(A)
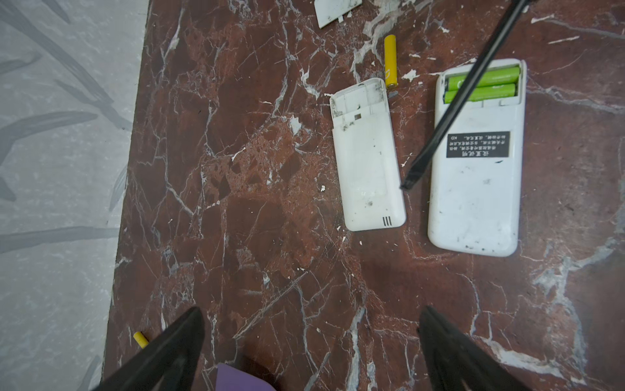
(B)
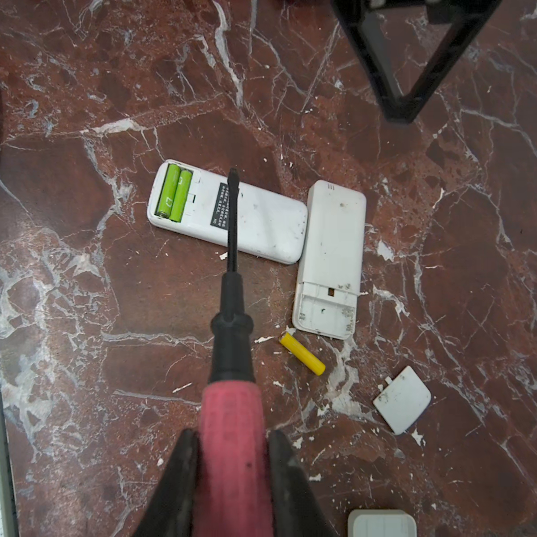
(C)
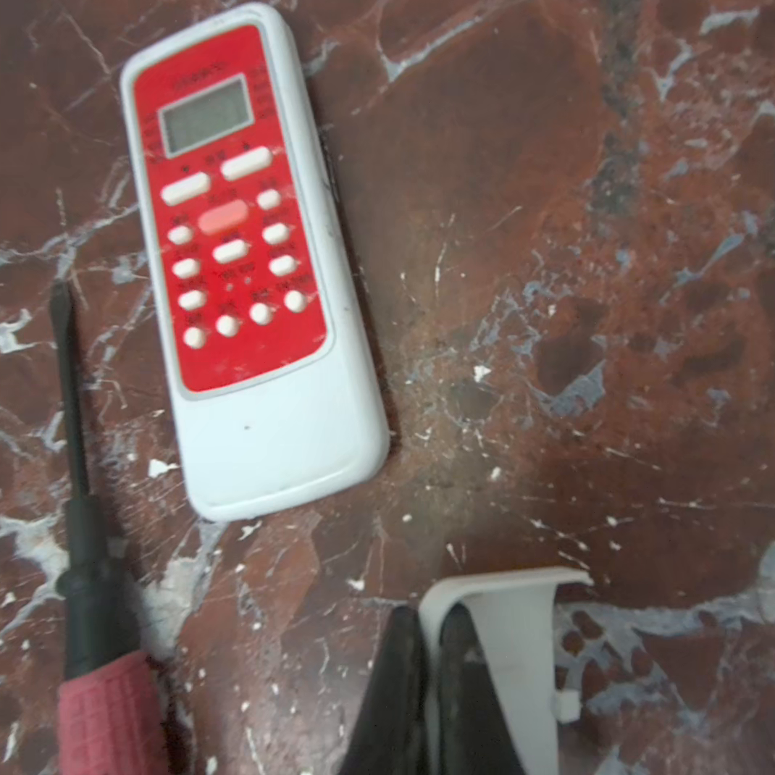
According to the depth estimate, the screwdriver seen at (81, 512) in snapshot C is 13.8 cm from the camera.
